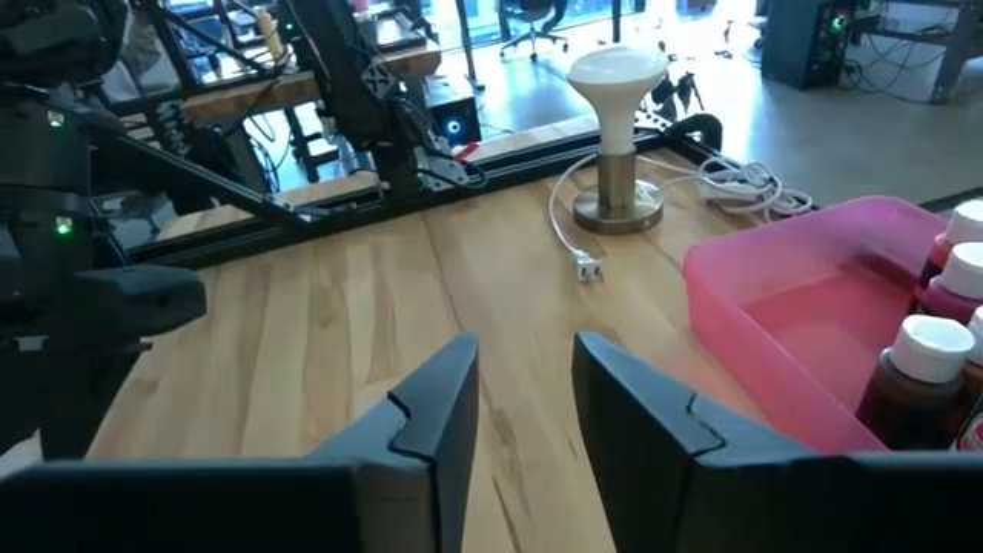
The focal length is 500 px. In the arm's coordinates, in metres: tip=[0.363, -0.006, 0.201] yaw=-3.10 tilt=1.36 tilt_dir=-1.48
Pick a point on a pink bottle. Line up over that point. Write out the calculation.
Pink bottle: at (954, 292)
Going straight down, the gripper lands: below the picture
Error right in the picture: about 0.232 m
Error up in the picture: about 0.151 m
Picture right, in the arm's axes = (cos(yaw), sin(yaw)) = (cos(-3.10), sin(-3.10)) = (-0.999, -0.042)
Picture up, in the arm's axes = (-sin(yaw), cos(yaw)) = (0.042, -0.999)
Move = error right * picture right + error up * picture up = 0.232 * (-0.999, -0.042) + 0.151 * (0.042, -0.999) = (-0.225, -0.161) m
Goal = tip + move = (0.363, -0.006) + (-0.225, -0.161) = (0.138, -0.167) m
Length of the move = sqrt((-0.225)^2 + (-0.161)^2) = 0.277 m
Lined up before the move (within 0.02 m)? 0.277 >= 0.02, so no
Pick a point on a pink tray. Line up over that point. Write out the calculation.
Pink tray: at (800, 283)
Going straight down, the gripper lands: below the picture
Error right in the picture: about 0.210 m
Error up in the picture: about 0.260 m
Picture right, in the arm's axes = (cos(yaw), sin(yaw)) = (cos(-3.10), sin(-3.10)) = (-0.999, -0.042)
Picture up, in the arm's axes = (-sin(yaw), cos(yaw)) = (0.042, -0.999)
Move = error right * picture right + error up * picture up = 0.210 * (-0.999, -0.042) + 0.260 * (0.042, -0.999) = (-0.199, -0.269) m
Goal = tip + move = (0.363, -0.006) + (-0.199, -0.269) = (0.164, -0.275) m
Length of the move = sqrt((-0.199)^2 + (-0.269)^2) = 0.335 m
Lined up before the move (within 0.02 m)? 0.335 >= 0.02, so no
